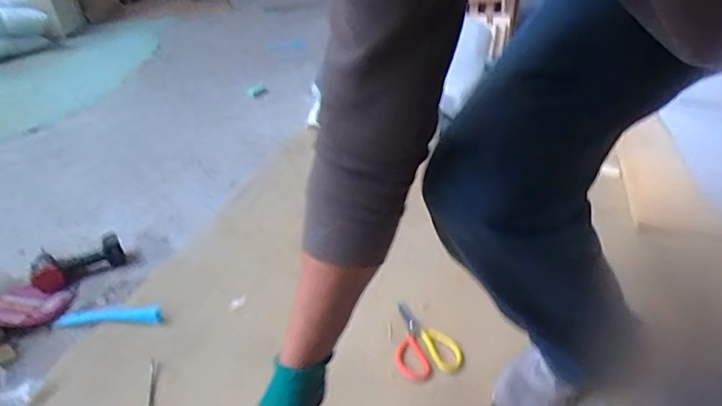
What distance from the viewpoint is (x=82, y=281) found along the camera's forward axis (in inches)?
41.24

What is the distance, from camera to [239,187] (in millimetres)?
1465

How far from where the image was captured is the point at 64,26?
2312 millimetres

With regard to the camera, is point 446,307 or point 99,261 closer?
point 446,307

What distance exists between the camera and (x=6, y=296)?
1.011 metres

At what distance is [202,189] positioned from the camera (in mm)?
1402

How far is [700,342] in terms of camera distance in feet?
1.957

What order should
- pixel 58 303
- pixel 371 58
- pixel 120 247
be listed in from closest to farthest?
1. pixel 371 58
2. pixel 58 303
3. pixel 120 247

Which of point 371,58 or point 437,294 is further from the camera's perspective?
point 437,294

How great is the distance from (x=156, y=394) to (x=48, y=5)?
2203 mm

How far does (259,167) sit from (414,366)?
39.57 inches

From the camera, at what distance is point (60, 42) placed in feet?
7.203

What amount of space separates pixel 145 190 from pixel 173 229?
245 mm

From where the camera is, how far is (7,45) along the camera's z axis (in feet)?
5.535

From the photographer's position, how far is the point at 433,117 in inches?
15.62

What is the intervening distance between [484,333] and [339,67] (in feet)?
2.281

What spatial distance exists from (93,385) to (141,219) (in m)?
0.527

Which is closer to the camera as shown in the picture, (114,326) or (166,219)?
(114,326)

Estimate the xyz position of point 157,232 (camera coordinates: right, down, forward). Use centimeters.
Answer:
(-52.6, 7.7, 121.3)

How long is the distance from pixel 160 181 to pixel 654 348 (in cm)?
133.4

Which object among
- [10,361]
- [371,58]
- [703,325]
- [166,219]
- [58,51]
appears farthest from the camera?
[58,51]

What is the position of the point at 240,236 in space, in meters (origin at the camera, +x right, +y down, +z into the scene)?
(-0.308, 0.085, 1.207)

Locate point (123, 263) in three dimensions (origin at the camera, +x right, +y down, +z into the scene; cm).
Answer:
(-55.6, 14.1, 109.8)
